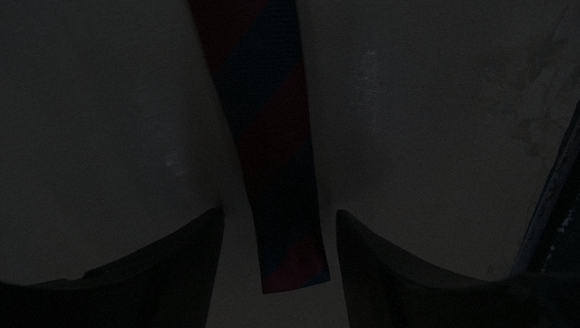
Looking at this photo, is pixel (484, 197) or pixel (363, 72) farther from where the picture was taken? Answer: pixel (484, 197)
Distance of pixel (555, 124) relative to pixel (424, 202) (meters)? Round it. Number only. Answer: 0.08
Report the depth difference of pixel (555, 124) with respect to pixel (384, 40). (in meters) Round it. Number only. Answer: 0.04
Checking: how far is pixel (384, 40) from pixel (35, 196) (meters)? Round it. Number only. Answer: 0.17
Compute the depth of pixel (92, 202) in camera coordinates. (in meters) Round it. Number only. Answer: 0.14
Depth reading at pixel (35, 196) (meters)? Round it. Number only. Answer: 0.13
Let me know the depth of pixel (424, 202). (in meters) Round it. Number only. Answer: 0.17
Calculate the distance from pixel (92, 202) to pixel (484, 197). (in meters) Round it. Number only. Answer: 0.21
